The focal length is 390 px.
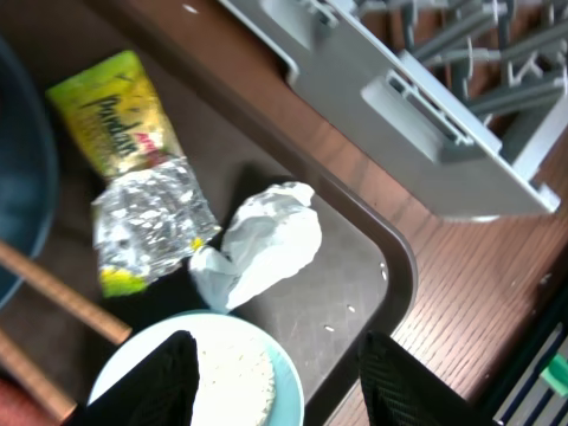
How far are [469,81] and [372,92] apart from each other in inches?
4.49

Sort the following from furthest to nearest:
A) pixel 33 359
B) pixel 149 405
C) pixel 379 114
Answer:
pixel 33 359 → pixel 379 114 → pixel 149 405

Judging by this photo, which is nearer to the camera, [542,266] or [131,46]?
[131,46]

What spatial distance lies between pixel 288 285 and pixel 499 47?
227mm

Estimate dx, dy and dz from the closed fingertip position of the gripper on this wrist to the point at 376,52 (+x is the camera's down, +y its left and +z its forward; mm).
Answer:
(-105, -44, 76)

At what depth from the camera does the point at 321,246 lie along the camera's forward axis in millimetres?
270

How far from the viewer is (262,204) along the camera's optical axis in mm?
232

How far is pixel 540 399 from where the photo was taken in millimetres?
293

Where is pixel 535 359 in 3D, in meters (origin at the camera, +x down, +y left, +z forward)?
(0.110, -0.189, 0.291)

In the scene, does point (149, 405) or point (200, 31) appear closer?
point (149, 405)

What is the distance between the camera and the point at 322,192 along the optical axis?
26.4 centimetres

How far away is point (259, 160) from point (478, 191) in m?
0.13

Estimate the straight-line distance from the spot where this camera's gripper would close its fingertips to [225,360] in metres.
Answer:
0.17

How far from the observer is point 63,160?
9.26 inches

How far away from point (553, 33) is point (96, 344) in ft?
1.15

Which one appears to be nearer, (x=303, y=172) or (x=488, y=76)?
(x=303, y=172)

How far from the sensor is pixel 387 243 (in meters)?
0.27

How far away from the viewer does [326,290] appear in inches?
10.71

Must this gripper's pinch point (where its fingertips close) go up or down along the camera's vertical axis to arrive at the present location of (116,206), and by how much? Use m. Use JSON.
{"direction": "up", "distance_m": 0.037}

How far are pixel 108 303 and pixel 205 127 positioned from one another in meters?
0.13

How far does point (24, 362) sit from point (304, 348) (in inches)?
6.63

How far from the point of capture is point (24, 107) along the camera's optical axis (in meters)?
0.20

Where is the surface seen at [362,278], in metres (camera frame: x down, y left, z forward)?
(0.047, -0.056, 0.277)

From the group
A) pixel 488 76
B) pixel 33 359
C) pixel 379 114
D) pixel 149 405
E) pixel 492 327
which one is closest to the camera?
pixel 149 405

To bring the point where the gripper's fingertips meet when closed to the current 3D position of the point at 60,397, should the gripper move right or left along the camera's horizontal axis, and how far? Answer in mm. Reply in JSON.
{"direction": "left", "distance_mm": 102}

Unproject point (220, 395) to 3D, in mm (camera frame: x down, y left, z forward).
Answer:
(123, 43, 256)

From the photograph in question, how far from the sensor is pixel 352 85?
20.8 cm
